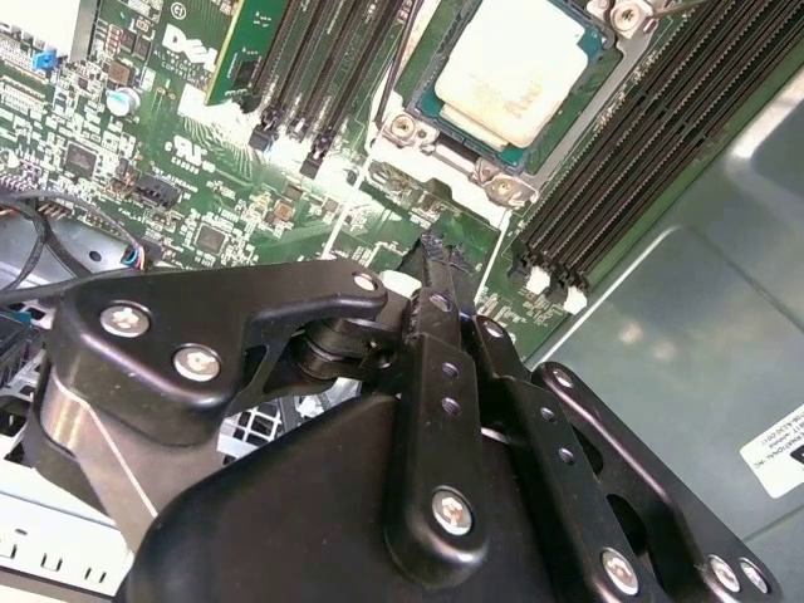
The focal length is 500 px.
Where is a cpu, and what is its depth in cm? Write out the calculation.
Location: (515, 76)
Endpoints: (464, 32), (564, 99)
Apparent size = sqrt((564 - 464)**2 + (99 - 32)**2) = 120 px
True size ~ 4.3 cm
Depth = focal length * true size / apparent size = 500 * 4.3 / 120 = 17.9 cm
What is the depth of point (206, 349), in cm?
7.3
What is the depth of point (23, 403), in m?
0.210
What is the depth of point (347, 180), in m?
0.204
